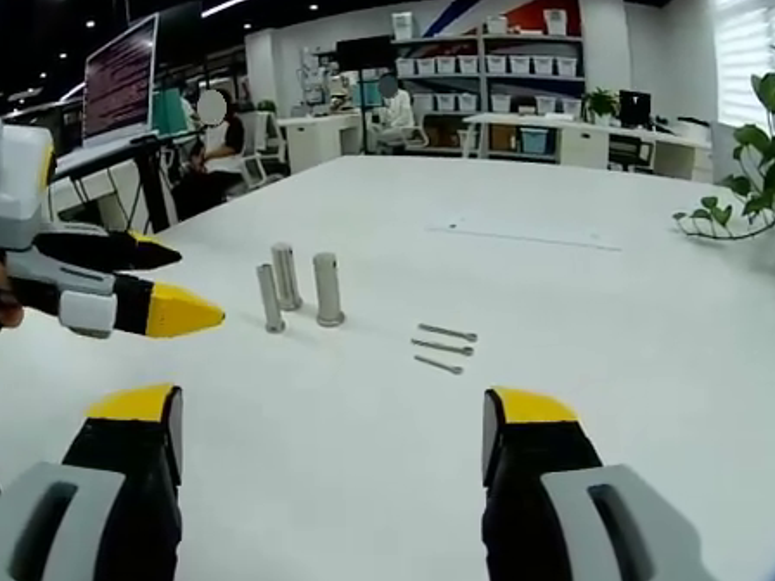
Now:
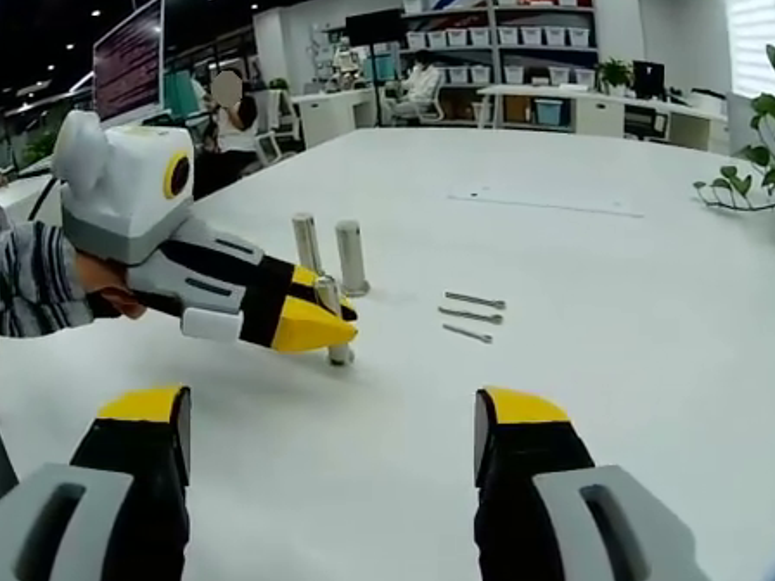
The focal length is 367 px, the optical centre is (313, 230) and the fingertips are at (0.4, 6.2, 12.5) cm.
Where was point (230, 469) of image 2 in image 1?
[219, 484]
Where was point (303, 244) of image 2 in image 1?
[281, 274]
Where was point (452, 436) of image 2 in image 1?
[423, 462]
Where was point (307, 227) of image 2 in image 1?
[285, 257]
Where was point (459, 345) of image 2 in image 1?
[430, 375]
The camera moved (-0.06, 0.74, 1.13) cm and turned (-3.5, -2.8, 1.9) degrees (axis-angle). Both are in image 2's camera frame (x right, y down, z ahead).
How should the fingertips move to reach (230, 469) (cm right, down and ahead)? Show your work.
Match in image 1: (219, 484)
Lens distortion: too large to triangulate
Estimated depth ≈ 17.0 cm
Right of the camera ≈ -4.6 cm
Down from the camera ≈ 13.4 cm
From the fingertips = (right, down, depth) − fingertips = (-4.6, 13.4, 17.0) − (0.4, 6.2, 12.5) = (-5.0, 7.2, 4.5) cm
Would the fingertips close on that exact spot? no
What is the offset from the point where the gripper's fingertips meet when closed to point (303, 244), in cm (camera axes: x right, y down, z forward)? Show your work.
Match in image 1: (281, 274)
Lens distortion: small
Corrected for the turn = (281, 274) rotated by (3.5, 2.8, -1.9) degrees = (300, 252)
Shift in y = 252 − 244 = 8 px, too small to triangulate
Estimated depth ≈ 33.9 cm
Right of the camera = (x − centre x) × depth ÷ focal length = (303 − 313) × 33.9 ÷ 367 = -0.9 cm
Down from the camera = (y − centre y) × depth ÷ focal length = (244 − 230) × 33.9 ÷ 367 = 1.3 cm
From the fingertips = (right, down, depth) − fingertips = (-0.9, 1.3, 33.9) − (0.4, 6.2, 12.5) = (-1.3, -4.9, 21.4) cm
Would the fingertips close on that exact spot? no
